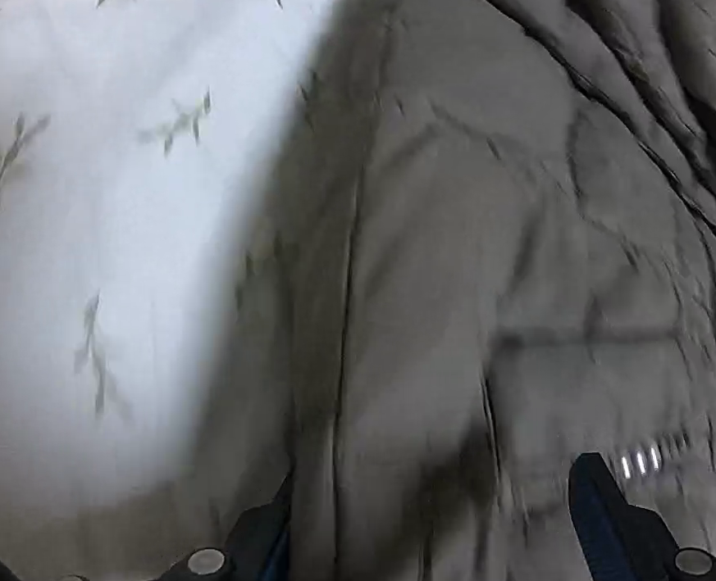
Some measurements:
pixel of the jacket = (524,243)
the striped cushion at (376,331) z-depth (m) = Not in the image.
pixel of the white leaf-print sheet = (48,112)
